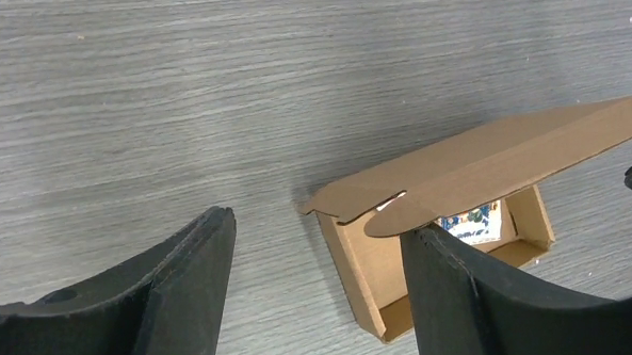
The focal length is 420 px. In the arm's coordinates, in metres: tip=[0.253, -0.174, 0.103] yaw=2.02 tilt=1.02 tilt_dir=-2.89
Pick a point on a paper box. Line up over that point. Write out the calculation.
Paper box: pixel (497, 161)
Going straight down, the gripper lands at: (269, 217)
Gap right in the picture: about 0.059 m
Gap up in the picture: about 0.021 m
Picture right, in the arm's axes = (cos(yaw), sin(yaw)) = (cos(2.02), sin(2.02)) = (-0.434, 0.901)
Picture up, in the arm's axes = (-sin(yaw), cos(yaw)) = (-0.901, -0.434)
Move = gap right * picture right + gap up * picture up = 0.059 * (-0.434, 0.901) + 0.021 * (-0.901, -0.434) = (-0.045, 0.044) m
New position = tip + move = (0.253, -0.174) + (-0.045, 0.044) = (0.208, -0.130) m
Length of the move = sqrt((-0.045)^2 + 0.044^2) = 0.063 m
Lined up already (within 0.02 m)? 0.063 >= 0.02, so no
